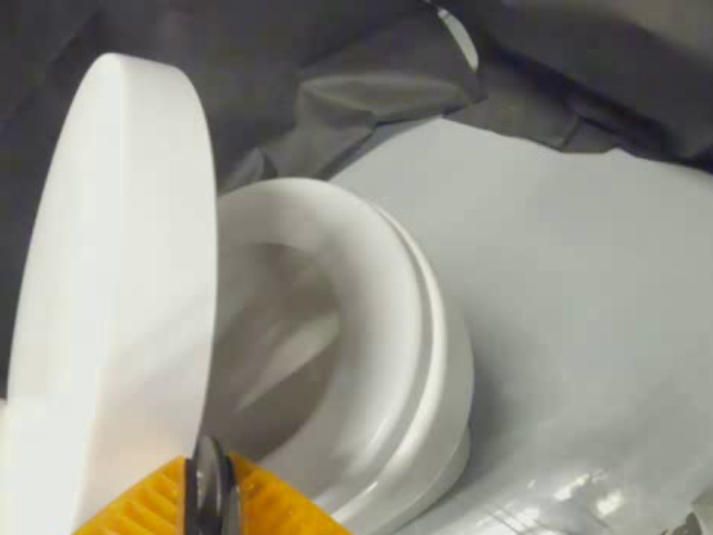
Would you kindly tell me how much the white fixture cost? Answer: I'm sorry, but I can't tell its price from the photo.
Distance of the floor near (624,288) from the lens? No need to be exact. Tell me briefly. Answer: The z-distance from the camera to the floor near (624,288) is 63 cm.
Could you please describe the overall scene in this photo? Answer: A white toilet with its lid and seat raised stands on a shiny grey surface, with dark, crumpled sheeting behind it. The orange, ridged fingers of a gripper reach in from the bottom edge.
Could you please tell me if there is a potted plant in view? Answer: No, there isn't.
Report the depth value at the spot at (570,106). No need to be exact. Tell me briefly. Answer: From where the picture was taken, the spot at (570,106) is about 76 cm away.
